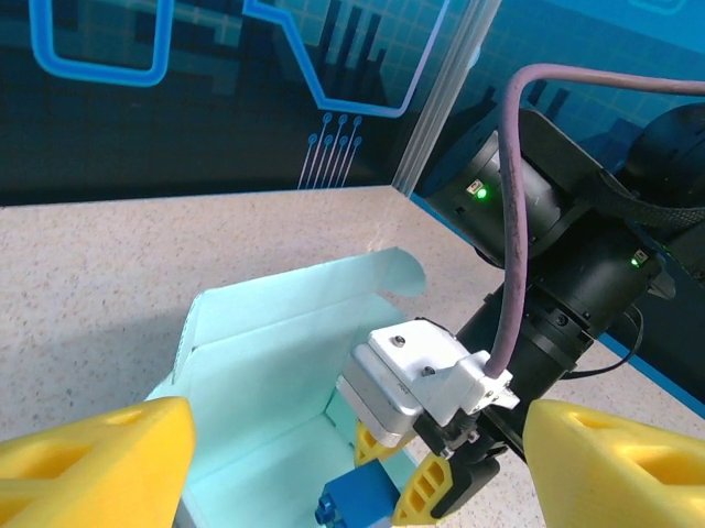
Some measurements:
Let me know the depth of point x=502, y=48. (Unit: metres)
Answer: 0.781 metres.
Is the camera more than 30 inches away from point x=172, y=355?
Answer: No.
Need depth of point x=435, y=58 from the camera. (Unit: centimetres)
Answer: 81.0 centimetres.
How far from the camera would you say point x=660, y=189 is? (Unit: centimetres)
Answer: 20.9 centimetres.
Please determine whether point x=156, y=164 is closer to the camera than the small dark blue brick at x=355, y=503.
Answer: No.
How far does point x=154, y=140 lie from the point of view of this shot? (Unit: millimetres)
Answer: 556 millimetres.
